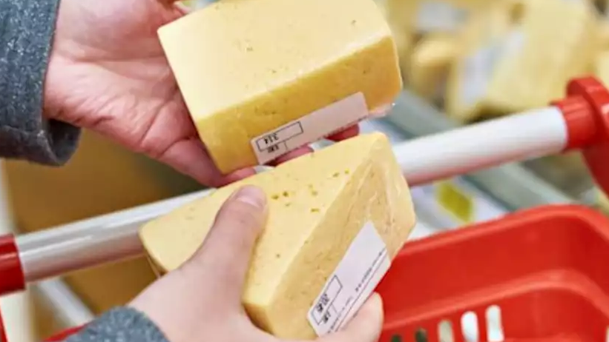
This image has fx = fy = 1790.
How wide does the hand have to open to take the block of cheese at (306,235)? A rough figure will do.

Approx. 8cm.

How far back from the lens is the block of cheese at (306,235)? A rough figure will do.

Approx. 79cm.

